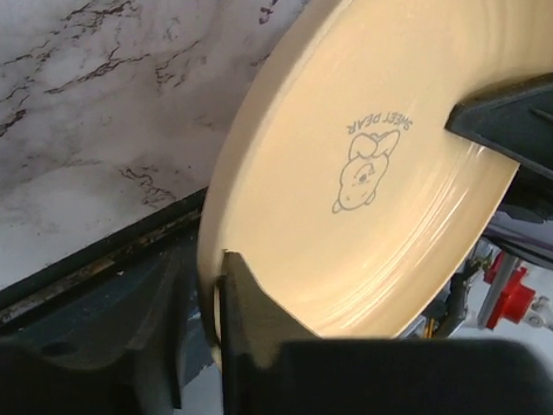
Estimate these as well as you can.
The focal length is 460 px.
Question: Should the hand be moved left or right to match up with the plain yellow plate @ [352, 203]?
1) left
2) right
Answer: 2) right

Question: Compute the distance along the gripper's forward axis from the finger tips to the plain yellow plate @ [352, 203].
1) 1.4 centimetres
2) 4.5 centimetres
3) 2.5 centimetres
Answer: 2) 4.5 centimetres

